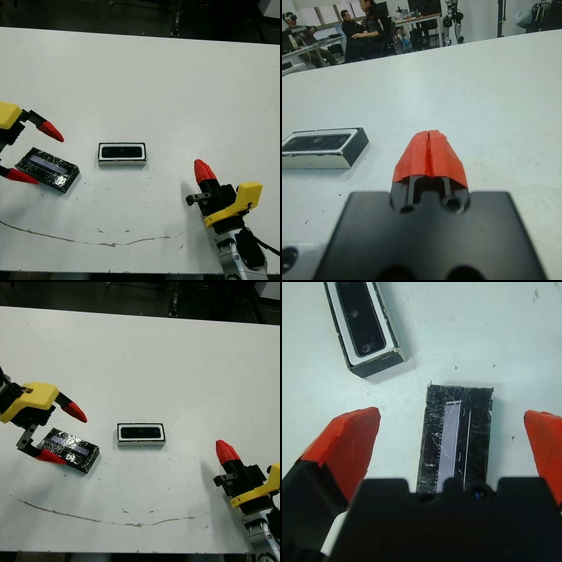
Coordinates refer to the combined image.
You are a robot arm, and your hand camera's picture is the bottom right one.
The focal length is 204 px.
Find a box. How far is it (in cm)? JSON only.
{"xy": [394, 351], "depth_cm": 18.3}
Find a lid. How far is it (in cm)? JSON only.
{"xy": [456, 441], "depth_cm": 16.4}
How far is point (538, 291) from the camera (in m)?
0.187
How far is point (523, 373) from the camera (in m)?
0.183
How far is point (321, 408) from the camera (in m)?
0.211
